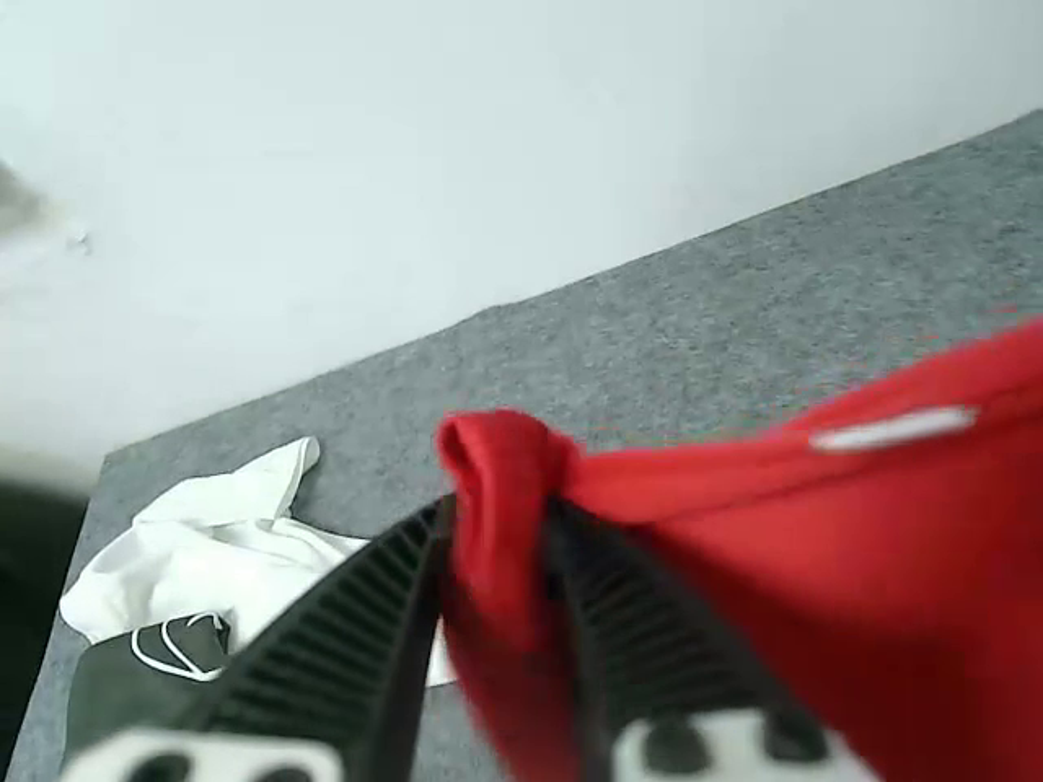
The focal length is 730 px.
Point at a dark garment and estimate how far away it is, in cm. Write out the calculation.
Location: (132, 680)
Edge pixels: (69, 706), (226, 652)
Apparent span = √((226 − 69)² + (706 − 652)²) = 166 px
Physical span ≈ 10.4 cm
Depth = focal length × physical span / apparent span = 730 × 10.4 / 166 = 45.7 cm
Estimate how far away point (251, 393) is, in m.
0.642
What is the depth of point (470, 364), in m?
0.573
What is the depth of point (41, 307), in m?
0.548
